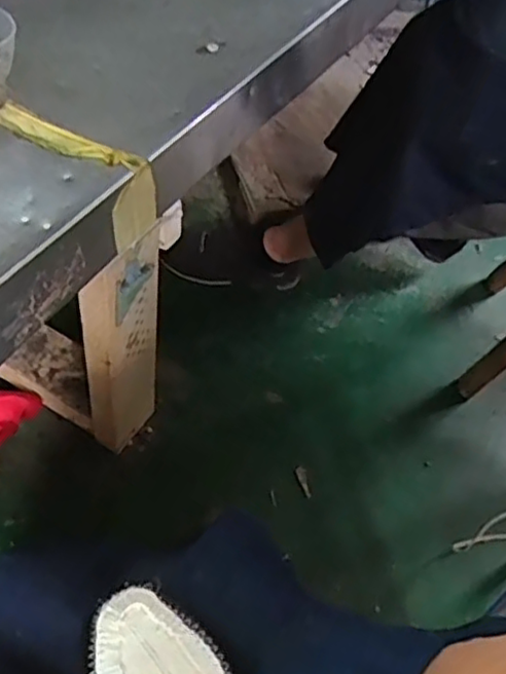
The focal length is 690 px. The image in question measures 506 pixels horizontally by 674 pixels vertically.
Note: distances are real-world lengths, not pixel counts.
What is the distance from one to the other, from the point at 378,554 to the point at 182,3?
30.95 inches

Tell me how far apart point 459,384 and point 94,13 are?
869mm

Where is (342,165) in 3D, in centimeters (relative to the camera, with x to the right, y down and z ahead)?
(14.1, -26.9, 109.9)

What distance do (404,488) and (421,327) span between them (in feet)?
1.152

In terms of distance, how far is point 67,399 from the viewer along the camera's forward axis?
1.024 m

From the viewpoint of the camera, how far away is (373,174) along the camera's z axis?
3.552ft

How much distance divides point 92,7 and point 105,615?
0.468 metres

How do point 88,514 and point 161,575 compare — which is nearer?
point 161,575

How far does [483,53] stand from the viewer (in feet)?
2.998

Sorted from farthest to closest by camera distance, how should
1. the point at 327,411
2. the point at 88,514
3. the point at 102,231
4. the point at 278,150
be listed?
1. the point at 278,150
2. the point at 327,411
3. the point at 88,514
4. the point at 102,231

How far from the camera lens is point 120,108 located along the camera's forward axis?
1.576ft

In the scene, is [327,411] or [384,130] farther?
[327,411]

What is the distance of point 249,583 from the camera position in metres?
0.463

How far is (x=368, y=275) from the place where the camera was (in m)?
1.390

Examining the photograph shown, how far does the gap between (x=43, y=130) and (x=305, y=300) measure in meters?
0.908

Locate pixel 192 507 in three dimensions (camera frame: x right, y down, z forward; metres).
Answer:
(-0.092, 0.260, 1.046)

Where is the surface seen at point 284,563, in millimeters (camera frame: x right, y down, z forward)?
(23, 171, 518)

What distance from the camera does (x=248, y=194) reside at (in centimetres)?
135.1

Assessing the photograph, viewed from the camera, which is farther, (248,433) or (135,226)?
(248,433)

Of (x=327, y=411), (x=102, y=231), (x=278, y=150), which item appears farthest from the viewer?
(x=278, y=150)

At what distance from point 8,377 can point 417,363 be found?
0.725 m

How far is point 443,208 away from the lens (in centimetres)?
89.9

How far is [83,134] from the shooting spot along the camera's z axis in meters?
0.454
